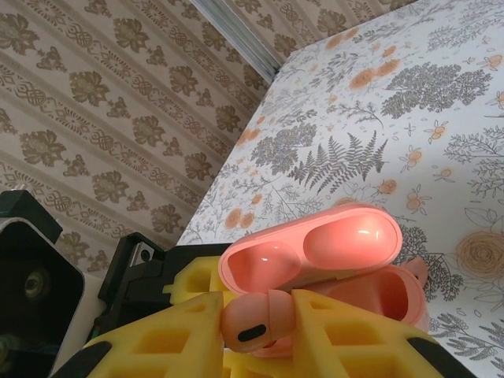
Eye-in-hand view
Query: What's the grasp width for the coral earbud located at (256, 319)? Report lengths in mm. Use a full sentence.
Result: To fit around the coral earbud located at (256, 319), the fingers should spread 14 millimetres.
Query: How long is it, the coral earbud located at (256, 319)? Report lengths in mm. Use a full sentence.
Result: The overall length of the coral earbud located at (256, 319) works out to 20 millimetres.
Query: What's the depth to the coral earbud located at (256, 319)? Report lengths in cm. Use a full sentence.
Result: The camera sees the coral earbud located at (256, 319) at a depth of 7.9 centimetres.
